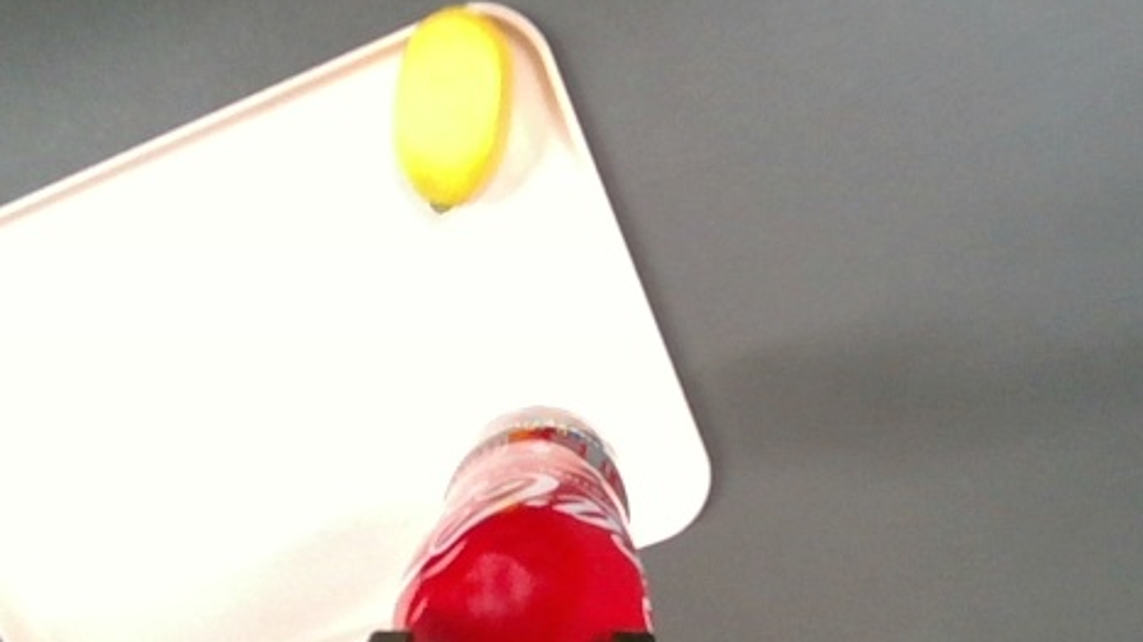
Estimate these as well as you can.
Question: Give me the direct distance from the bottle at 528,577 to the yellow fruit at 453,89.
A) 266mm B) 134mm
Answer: A

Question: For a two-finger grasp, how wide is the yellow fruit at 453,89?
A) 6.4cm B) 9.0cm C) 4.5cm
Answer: C

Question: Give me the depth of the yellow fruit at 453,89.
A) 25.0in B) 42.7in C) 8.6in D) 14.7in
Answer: D

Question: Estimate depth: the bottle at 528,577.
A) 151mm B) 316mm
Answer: A

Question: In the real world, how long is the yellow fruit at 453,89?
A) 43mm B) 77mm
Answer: B

